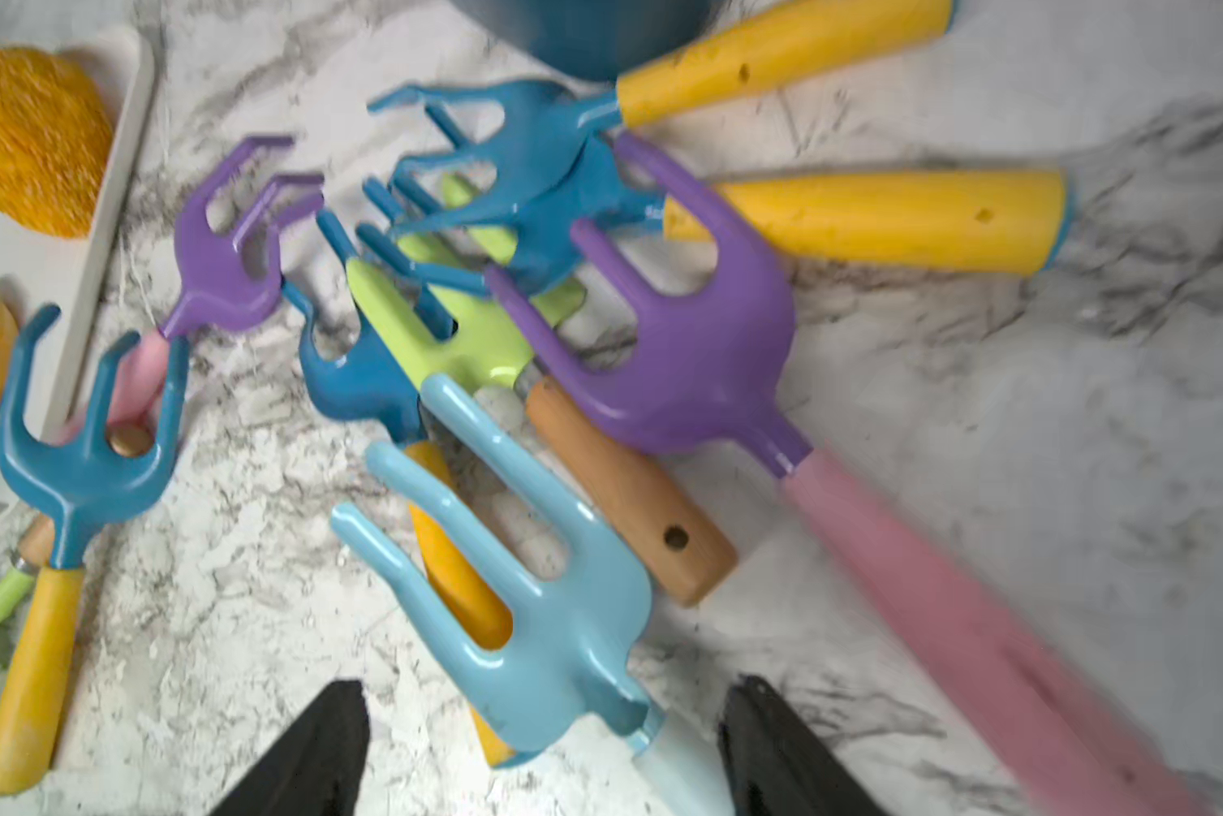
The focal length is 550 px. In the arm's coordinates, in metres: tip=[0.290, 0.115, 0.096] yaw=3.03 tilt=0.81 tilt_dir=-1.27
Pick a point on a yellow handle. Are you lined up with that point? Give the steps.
Yellow handle: pixel (886, 9)
Spot straight below the gripper: (633, 661)
Offset right in the image ≈ 0.085 m
Offset up in the image ≈ 0.178 m
Image right, in the arm's axes = (cos(yaw), sin(yaw)) = (cos(3.03), sin(3.03)) = (-0.994, 0.111)
Image up, in the arm's axes = (-sin(yaw), cos(yaw)) = (-0.111, -0.994)
Move = offset right × image right + offset up × image up = 0.085 × (-0.994, 0.111) + 0.178 × (-0.111, -0.994) = (-0.104, -0.167) m
New position = tip + move = (0.290, 0.115) + (-0.104, -0.167) = (0.186, -0.052) m
Length of the move = √((-0.104)² + (-0.167)²) = 0.197 m
Lined up (within 0.02 m)? 0.197 ≥ 0.02, so no
